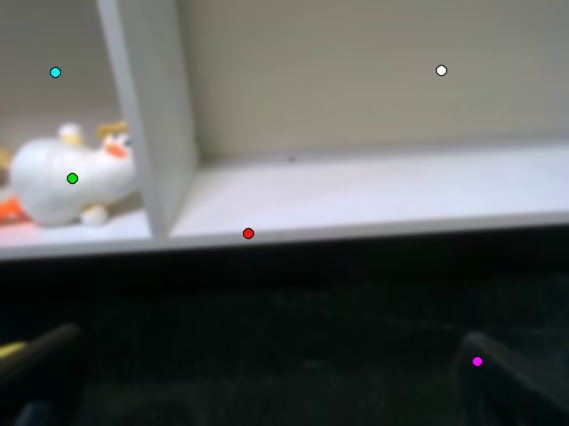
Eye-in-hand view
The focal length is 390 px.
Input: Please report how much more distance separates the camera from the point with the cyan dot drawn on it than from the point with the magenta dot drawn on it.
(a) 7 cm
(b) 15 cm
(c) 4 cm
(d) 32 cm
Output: (d)
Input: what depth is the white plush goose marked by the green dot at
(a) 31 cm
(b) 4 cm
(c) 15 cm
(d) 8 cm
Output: (a)
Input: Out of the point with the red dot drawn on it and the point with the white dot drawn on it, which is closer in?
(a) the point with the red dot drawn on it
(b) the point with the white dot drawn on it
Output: (a)
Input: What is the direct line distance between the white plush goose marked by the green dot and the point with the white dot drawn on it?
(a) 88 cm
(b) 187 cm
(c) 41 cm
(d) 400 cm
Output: (c)
